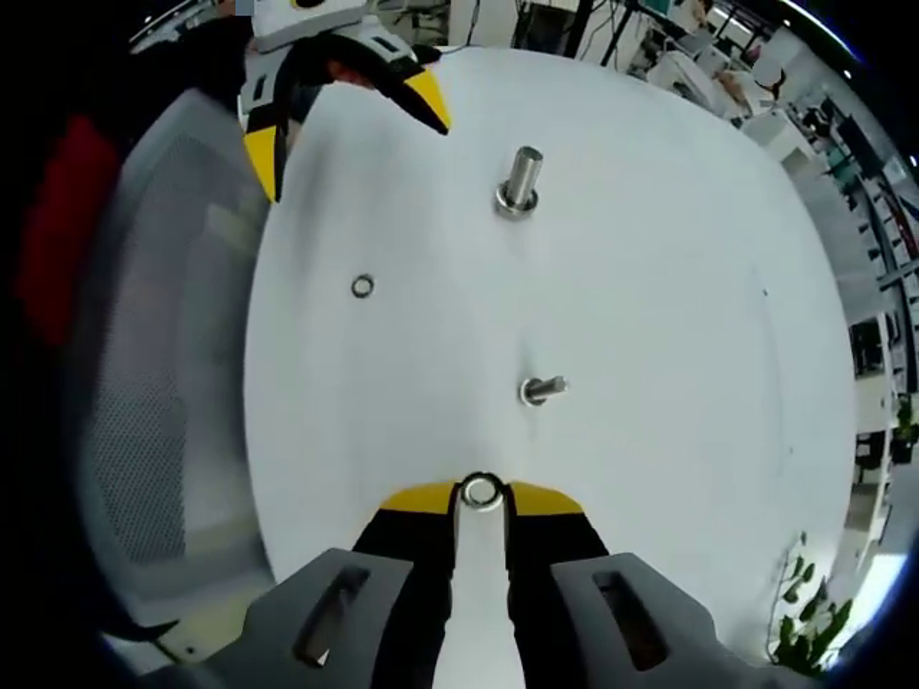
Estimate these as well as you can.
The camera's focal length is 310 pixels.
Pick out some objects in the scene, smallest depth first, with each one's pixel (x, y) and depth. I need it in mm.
1. metal bolt: [533, 392]; 200 mm
2. metal bolt: [516, 198]; 222 mm

